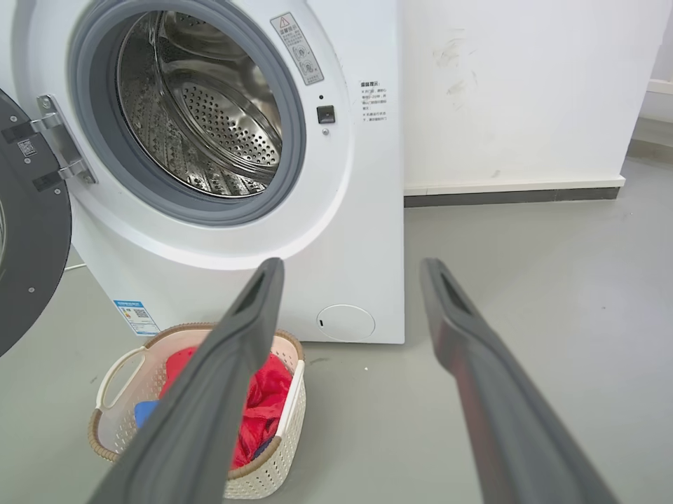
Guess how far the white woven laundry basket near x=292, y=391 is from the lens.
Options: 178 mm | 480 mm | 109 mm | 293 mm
480 mm
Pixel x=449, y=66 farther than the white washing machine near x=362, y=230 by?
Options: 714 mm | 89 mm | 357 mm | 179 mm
357 mm
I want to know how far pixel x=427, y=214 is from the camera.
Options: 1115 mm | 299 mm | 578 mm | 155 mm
1115 mm
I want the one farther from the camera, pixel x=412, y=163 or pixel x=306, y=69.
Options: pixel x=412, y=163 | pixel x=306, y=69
pixel x=412, y=163
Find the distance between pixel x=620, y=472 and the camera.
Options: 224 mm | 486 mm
486 mm
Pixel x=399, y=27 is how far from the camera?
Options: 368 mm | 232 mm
368 mm
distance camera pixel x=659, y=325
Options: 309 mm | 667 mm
667 mm
